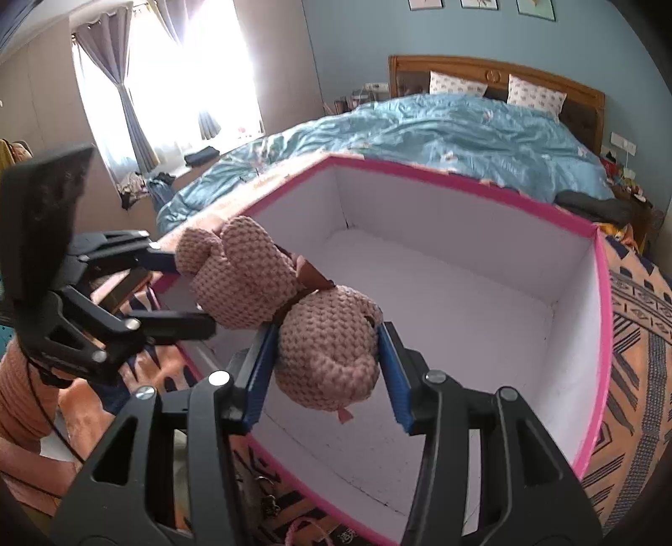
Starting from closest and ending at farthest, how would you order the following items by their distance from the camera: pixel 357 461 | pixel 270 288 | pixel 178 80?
pixel 270 288
pixel 357 461
pixel 178 80

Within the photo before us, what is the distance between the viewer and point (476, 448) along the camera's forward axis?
125mm

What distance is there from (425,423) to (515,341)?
0.587 ft

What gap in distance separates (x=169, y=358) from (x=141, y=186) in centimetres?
202.3

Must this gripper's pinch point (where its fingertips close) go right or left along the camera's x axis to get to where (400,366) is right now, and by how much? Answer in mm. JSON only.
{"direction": "right", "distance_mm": 26}

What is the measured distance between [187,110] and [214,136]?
0.395 metres

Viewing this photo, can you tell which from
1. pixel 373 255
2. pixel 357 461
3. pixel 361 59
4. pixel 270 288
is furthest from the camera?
pixel 361 59

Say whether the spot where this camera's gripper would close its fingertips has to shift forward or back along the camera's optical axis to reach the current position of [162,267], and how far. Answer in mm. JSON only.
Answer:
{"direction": "forward", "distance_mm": 44}

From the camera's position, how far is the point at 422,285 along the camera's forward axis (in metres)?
0.248

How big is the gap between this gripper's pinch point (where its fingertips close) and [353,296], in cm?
2.5

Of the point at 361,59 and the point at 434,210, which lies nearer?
the point at 434,210

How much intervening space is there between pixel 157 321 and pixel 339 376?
10.1cm

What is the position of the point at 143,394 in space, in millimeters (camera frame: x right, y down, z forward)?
(-60, 43, 61)

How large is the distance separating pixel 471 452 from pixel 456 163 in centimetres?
71.2

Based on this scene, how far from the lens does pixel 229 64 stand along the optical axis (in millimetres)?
1737

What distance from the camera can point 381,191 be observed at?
26.0cm

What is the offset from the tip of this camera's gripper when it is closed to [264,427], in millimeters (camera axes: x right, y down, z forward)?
(-50, 96, 44)

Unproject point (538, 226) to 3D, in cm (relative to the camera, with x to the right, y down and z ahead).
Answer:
(17.3, -3.0, 15.6)

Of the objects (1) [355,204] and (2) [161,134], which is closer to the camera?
(1) [355,204]

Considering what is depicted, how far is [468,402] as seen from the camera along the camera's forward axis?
0.206 feet

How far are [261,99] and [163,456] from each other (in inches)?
103.72

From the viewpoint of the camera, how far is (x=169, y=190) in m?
1.717

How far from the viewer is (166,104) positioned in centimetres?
162.8

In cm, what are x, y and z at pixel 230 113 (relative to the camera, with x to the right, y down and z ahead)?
(-91.0, -143.7, 206.0)

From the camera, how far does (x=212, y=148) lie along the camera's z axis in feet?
6.545

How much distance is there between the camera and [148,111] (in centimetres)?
154.3

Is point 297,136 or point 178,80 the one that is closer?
point 297,136
